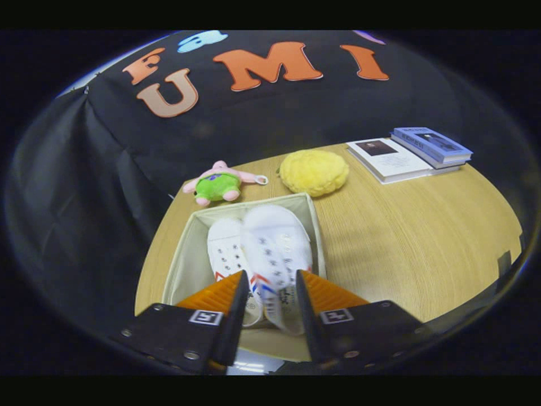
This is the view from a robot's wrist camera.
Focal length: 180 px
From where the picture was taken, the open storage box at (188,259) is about 233 mm away.
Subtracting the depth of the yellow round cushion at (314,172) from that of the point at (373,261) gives -107 mm.
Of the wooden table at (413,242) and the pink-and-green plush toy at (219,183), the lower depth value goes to the wooden table.
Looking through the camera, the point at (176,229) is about 546 mm away.
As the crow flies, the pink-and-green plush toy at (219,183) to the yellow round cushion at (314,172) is 253 mm.
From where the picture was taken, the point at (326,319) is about 65 mm away.
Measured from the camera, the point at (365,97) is 582 mm away.
